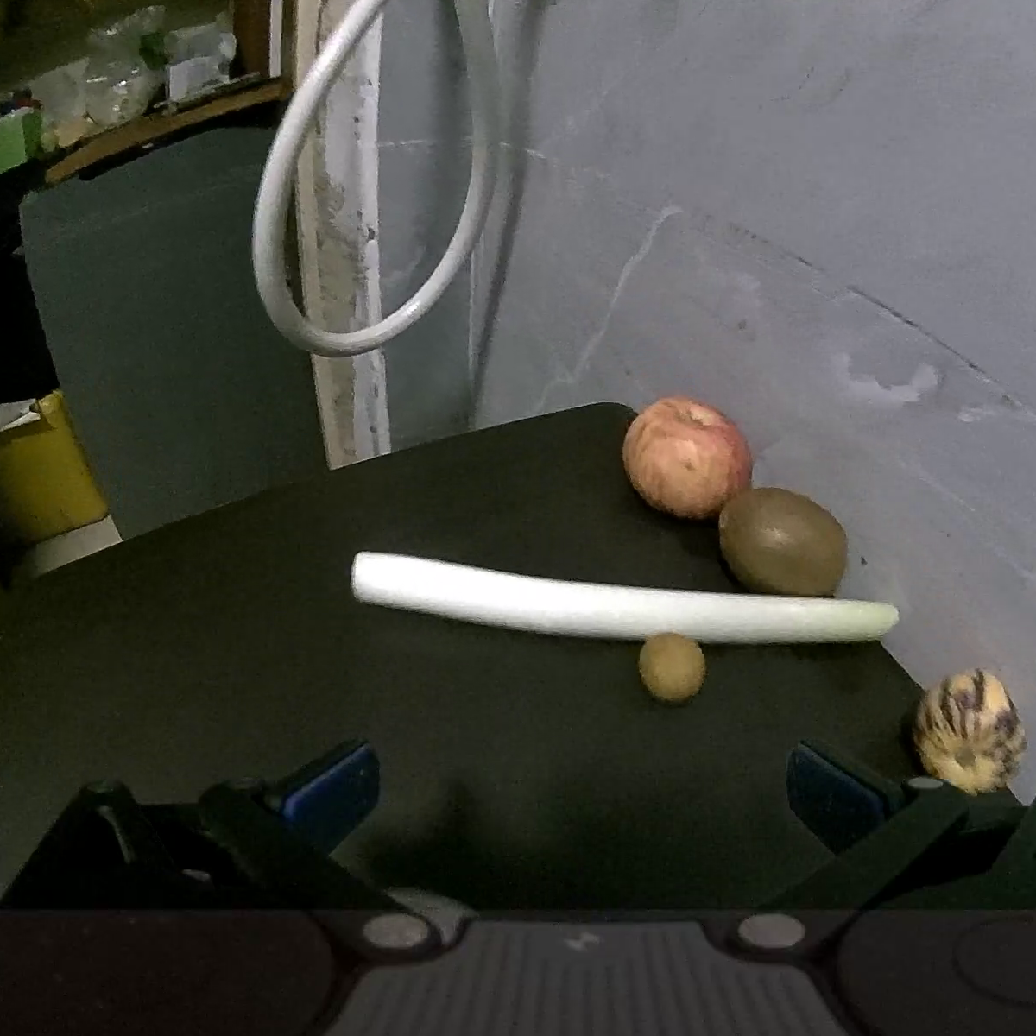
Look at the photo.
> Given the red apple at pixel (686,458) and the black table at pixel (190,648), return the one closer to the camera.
the black table
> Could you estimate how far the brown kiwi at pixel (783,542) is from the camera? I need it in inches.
approx. 11 in
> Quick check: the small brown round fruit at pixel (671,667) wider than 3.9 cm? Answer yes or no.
no
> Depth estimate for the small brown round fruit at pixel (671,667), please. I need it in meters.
approx. 0.25 m
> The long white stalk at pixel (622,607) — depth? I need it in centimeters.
approx. 26 cm
